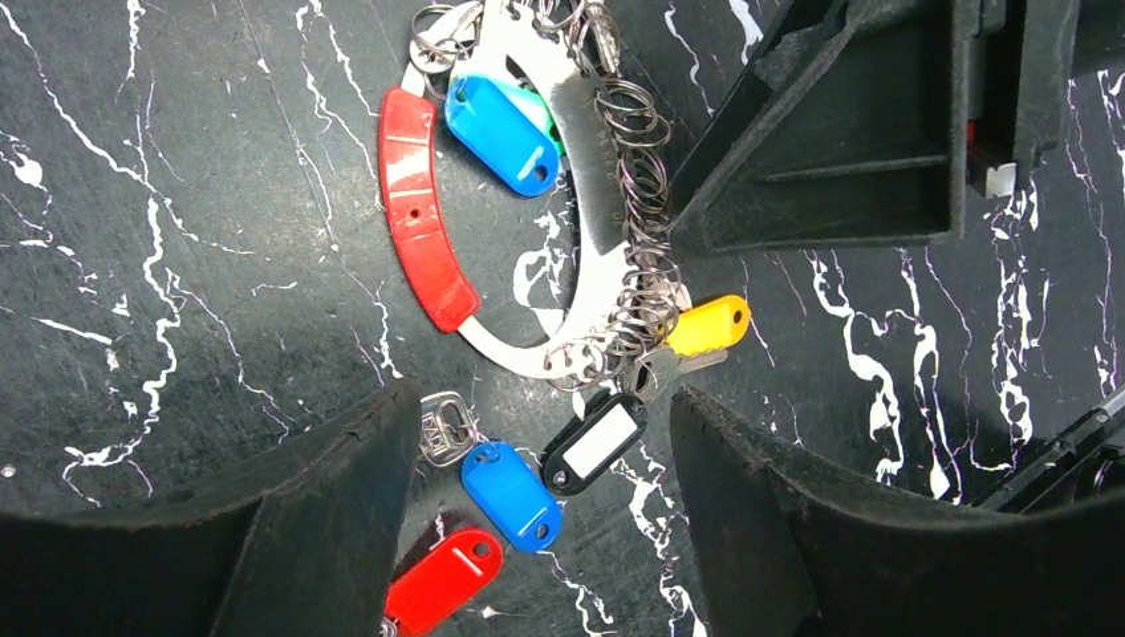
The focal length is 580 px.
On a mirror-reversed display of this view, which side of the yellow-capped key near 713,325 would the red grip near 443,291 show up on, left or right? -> right
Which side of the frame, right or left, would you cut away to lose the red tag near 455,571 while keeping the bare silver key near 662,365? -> left
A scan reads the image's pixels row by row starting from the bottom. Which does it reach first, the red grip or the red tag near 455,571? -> the red tag
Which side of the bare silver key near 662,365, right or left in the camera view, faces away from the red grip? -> right
